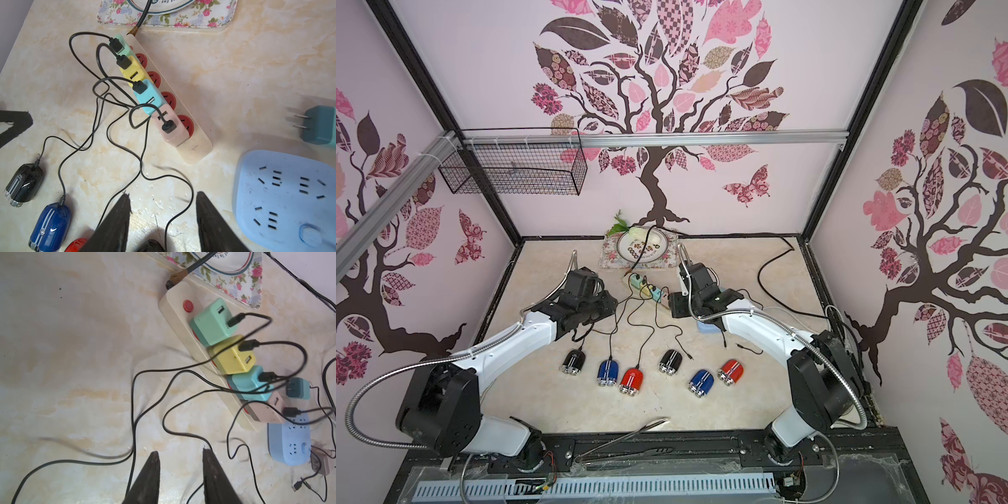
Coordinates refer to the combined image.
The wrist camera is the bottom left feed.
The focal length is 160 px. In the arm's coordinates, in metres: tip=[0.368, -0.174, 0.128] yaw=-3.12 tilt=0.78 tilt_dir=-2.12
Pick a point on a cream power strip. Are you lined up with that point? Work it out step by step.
Cream power strip: at (176, 312)
Where the gripper would land if lowered vertically: (136, 431)
Offset right in the image ≈ 0.041 m
Offset up in the image ≈ 0.145 m
Image right, in the arm's axes = (cos(yaw), sin(yaw)) = (cos(-3.12), sin(-3.12)) = (-1.000, -0.022)
Image up, in the arm's axes = (-sin(yaw), cos(yaw)) = (0.022, -1.000)
Move = offset right × image right + offset up × image up = 0.041 × (-1.000, -0.022) + 0.145 × (0.022, -1.000) = (-0.038, -0.146) m
Target = tip + move = (0.368, -0.174) + (-0.038, -0.146) = (0.330, -0.320) m
Length of the move = √((-0.038)² + (-0.146)²) = 0.151 m
Lined up (within 0.02 m)? 0.151 ≥ 0.02, so no
